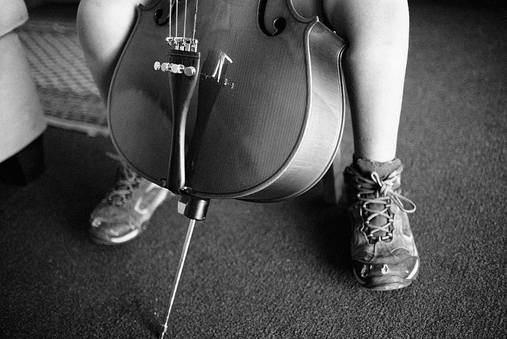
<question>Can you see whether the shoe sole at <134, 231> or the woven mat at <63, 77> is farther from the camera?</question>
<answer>woven mat</answer>
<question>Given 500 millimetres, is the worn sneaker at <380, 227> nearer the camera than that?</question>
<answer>No</answer>
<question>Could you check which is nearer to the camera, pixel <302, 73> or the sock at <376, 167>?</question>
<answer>pixel <302, 73></answer>
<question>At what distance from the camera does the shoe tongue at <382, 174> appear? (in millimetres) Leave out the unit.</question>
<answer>1095</answer>
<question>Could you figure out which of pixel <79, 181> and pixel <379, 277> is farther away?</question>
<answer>pixel <79, 181></answer>
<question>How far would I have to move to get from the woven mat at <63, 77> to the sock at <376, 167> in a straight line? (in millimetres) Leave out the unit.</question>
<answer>1067</answer>
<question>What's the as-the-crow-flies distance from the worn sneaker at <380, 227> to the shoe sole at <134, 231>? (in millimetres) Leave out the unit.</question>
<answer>436</answer>
